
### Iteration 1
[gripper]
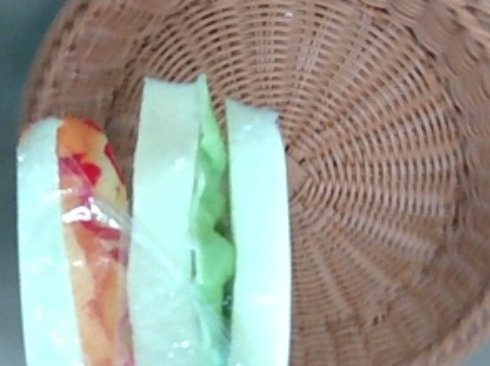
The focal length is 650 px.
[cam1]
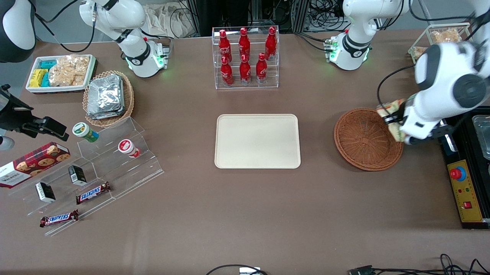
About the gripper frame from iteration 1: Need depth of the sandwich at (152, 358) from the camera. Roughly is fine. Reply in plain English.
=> Relative to the camera, the sandwich at (152, 358) sits at a depth of 110 mm.
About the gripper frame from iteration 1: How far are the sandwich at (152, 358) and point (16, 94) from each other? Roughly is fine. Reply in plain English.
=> In the real scene, the sandwich at (152, 358) and point (16, 94) are separated by 352 mm, point to point.

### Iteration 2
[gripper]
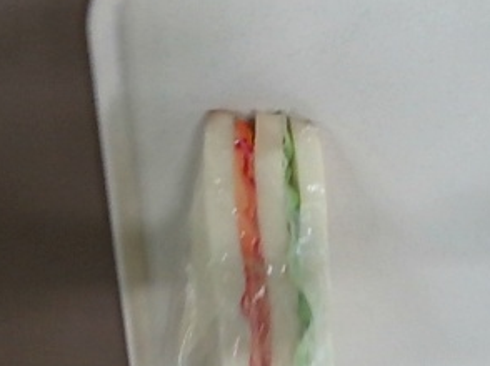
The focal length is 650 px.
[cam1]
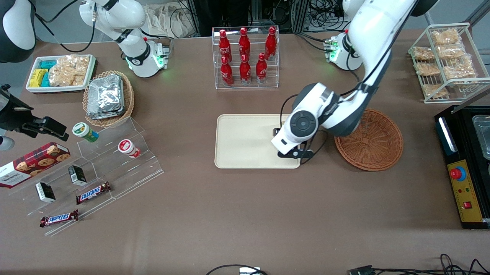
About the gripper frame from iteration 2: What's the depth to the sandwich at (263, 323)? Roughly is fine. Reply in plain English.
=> Along the camera's viewing axis, the sandwich at (263, 323) is 239 mm out.
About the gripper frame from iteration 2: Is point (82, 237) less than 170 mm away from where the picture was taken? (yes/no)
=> no
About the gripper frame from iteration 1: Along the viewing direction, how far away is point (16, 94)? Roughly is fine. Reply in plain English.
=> From the lens, point (16, 94) is about 424 mm away.
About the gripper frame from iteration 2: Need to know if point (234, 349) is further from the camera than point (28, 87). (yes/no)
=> no
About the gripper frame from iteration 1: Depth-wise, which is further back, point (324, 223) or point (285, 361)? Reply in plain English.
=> Of the two, point (324, 223) and point (285, 361), the farther is point (324, 223).
